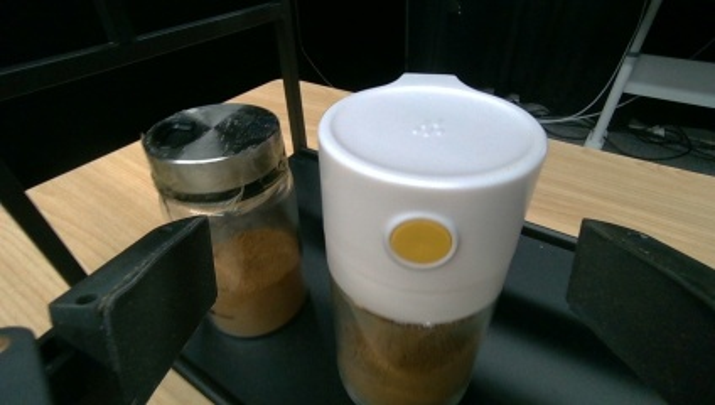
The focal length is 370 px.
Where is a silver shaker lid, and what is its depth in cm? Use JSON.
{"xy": [215, 147], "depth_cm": 14.2}
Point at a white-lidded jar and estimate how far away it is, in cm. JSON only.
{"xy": [432, 149], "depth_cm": 8.9}
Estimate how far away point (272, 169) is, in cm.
15.4
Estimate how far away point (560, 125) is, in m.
1.665
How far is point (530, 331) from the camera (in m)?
0.194
